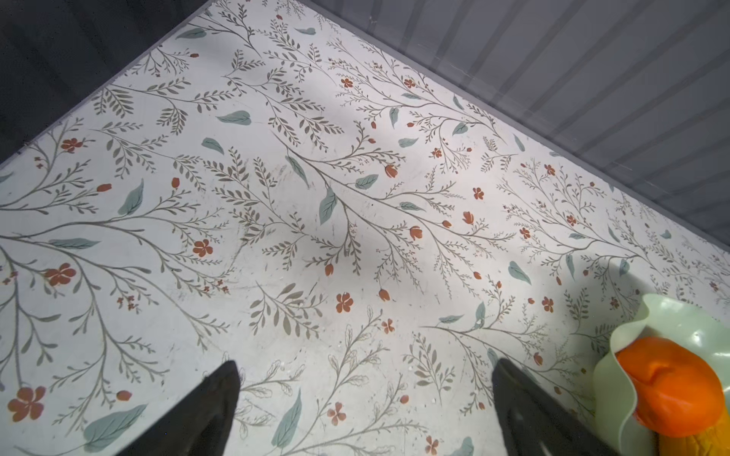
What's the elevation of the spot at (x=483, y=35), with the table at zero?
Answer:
5.3 cm.
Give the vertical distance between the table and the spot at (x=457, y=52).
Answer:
2.0 cm.
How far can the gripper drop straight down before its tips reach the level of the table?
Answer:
13.2 cm.
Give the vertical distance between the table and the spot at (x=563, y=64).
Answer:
7.3 cm.
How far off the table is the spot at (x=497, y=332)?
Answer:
0.0 cm.
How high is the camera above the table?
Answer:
23.5 cm.
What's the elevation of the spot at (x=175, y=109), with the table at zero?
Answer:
0.0 cm.
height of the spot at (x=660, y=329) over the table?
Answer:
4.5 cm.
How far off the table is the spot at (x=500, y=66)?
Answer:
3.3 cm.
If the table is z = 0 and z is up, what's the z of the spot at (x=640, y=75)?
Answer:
10.3 cm.
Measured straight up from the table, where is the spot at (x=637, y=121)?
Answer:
6.3 cm.
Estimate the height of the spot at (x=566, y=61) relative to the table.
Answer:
7.7 cm.
